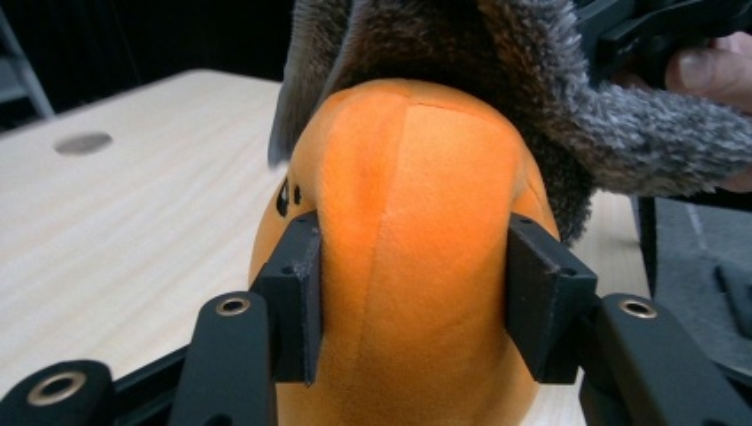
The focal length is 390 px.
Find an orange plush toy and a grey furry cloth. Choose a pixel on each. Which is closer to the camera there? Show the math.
Orange plush toy: pixel (412, 231), depth ≈ 8.2 cm
Grey furry cloth: pixel (532, 80), depth ≈ 10.7 cm
Comparison: 8.2 < 10.7
Closer: orange plush toy
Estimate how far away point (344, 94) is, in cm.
9.8
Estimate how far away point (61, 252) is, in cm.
26.3
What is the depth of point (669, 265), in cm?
124.2
